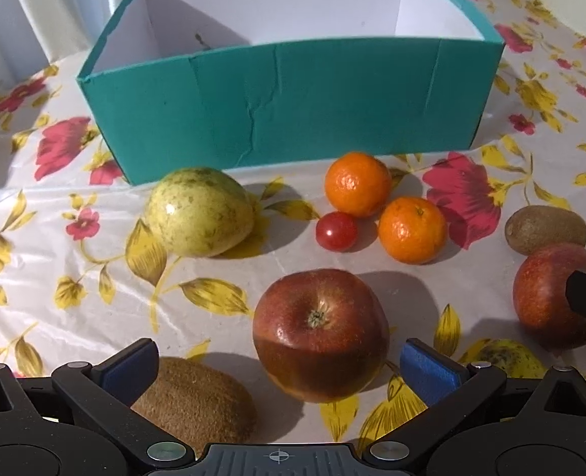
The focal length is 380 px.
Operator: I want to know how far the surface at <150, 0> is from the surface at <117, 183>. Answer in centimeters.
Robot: The actual distance between the surface at <150, 0> and the surface at <117, 183> is close to 21.3 centimeters.
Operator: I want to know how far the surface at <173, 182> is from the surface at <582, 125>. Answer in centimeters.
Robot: The actual distance between the surface at <173, 182> and the surface at <582, 125> is close to 42.9 centimeters.
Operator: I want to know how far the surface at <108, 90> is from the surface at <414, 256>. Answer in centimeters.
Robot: The actual distance between the surface at <108, 90> and the surface at <414, 256> is close to 21.8 centimeters.
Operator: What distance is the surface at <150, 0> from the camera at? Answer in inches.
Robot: The camera is separated from the surface at <150, 0> by 12.8 inches.
